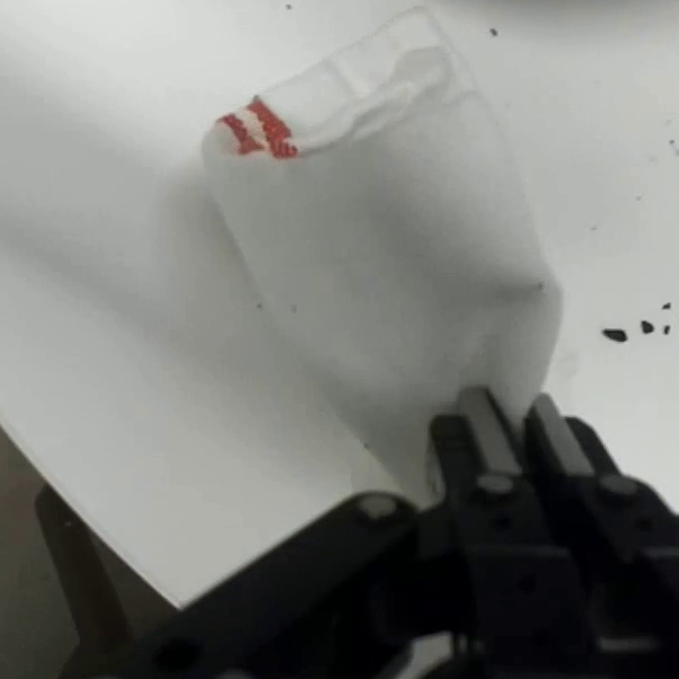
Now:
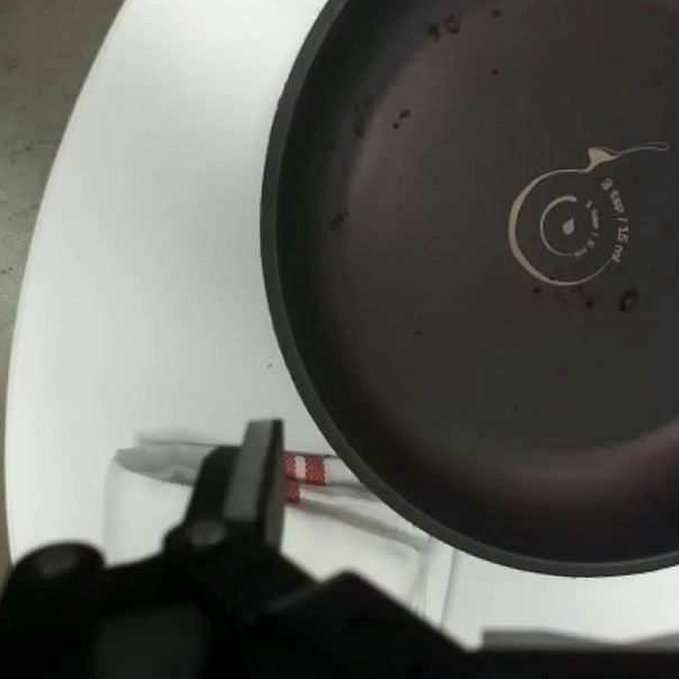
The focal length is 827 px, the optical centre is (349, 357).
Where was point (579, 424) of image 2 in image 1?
out of view
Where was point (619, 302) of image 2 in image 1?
out of view
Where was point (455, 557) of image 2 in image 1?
[531, 43]
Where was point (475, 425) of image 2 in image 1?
out of view
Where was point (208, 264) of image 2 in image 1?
out of view
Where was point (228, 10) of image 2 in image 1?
out of view
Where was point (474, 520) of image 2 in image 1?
out of view
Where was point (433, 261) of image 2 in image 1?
out of view
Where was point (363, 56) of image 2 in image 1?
out of view
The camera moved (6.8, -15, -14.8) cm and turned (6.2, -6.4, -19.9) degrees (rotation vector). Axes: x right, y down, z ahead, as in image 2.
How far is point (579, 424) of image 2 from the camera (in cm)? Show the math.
In image 1: out of view, so can't triangulate
Depth ≈ 42.6 cm
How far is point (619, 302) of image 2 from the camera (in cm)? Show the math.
In image 1: out of view, so can't triangulate
Depth ≈ 41.8 cm
